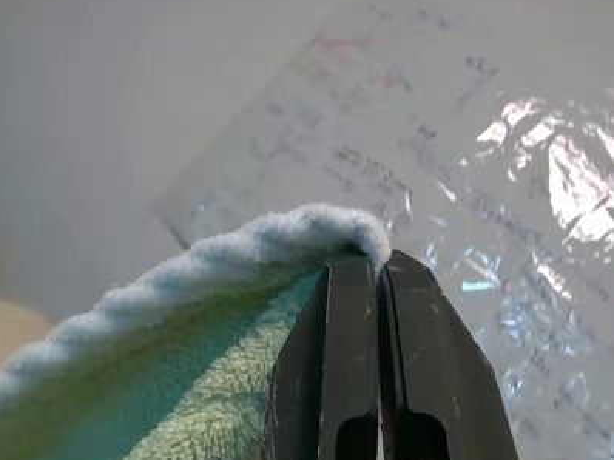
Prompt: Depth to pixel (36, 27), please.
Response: 1.86 metres.

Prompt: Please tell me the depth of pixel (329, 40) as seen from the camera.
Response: 1.60 metres.

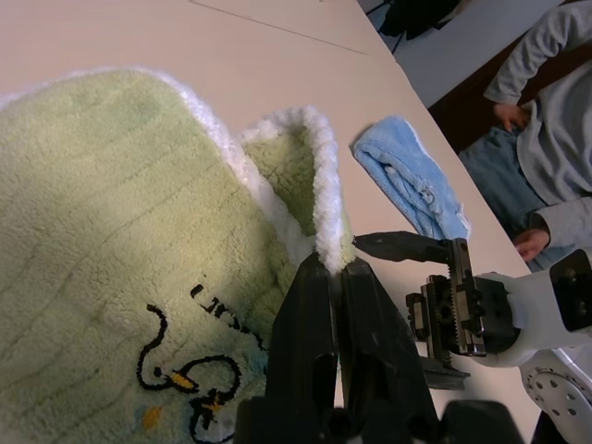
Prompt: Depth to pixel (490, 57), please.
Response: 1.93 metres.

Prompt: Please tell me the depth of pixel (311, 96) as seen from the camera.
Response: 0.46 metres.

